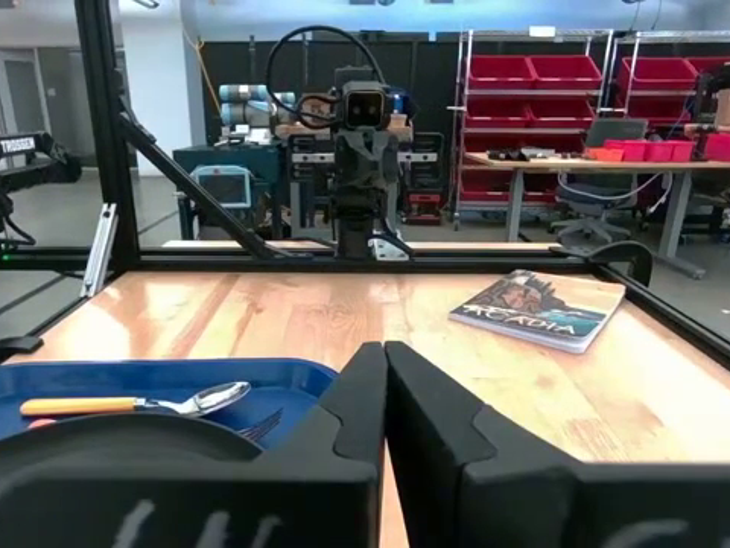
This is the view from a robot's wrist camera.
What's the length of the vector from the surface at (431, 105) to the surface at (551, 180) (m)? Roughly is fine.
My estimate is 1.24 meters.
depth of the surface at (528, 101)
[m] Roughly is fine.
Roughly 4.25 meters from the viewpoint.
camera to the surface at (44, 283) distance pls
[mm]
The depth is 3196 millimeters.
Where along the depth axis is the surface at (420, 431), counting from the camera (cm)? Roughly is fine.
I'd estimate 8 centimeters.
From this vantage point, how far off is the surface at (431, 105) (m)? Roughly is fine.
The camera is 4.50 meters from the surface at (431, 105).
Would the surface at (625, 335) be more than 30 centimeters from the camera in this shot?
yes
